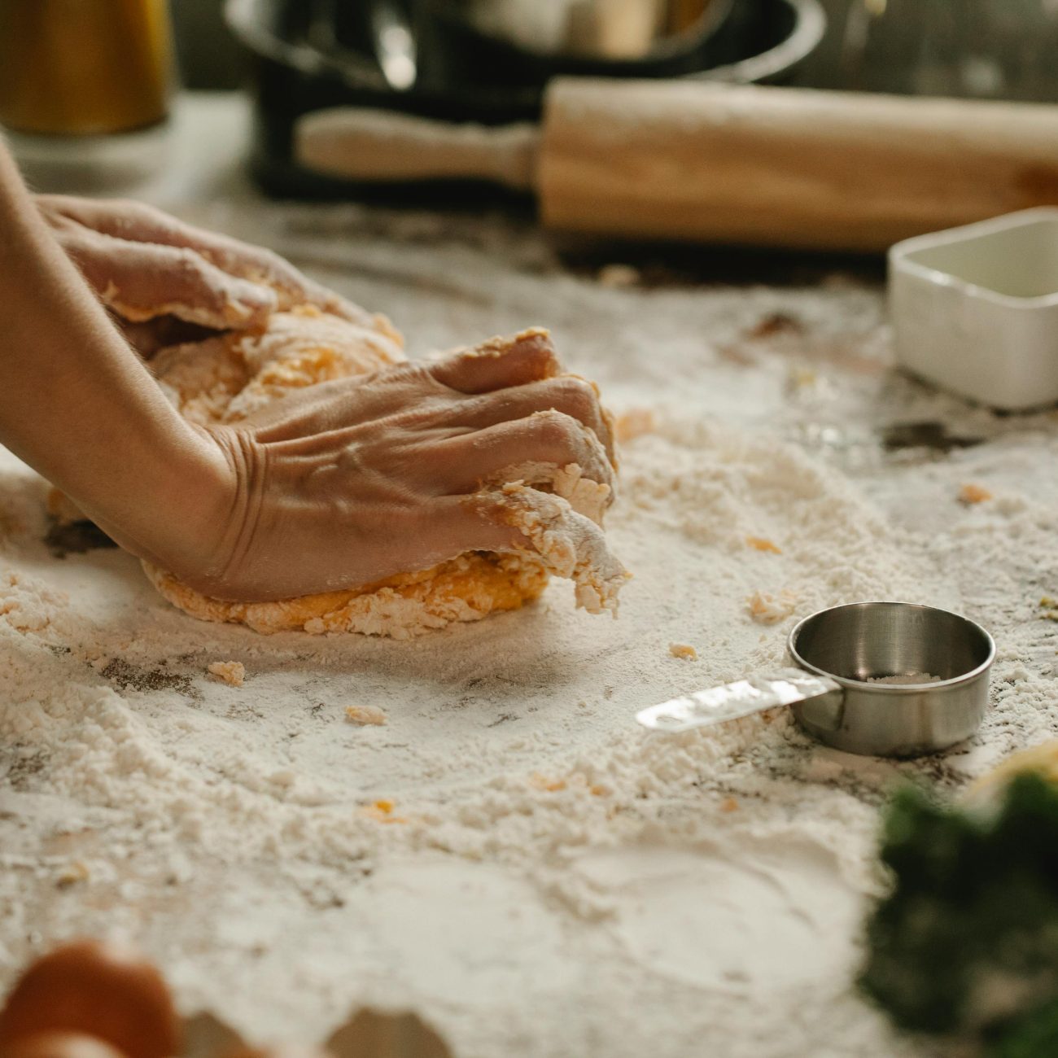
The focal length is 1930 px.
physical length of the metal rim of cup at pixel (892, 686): 66 mm
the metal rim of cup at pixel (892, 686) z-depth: 614 mm
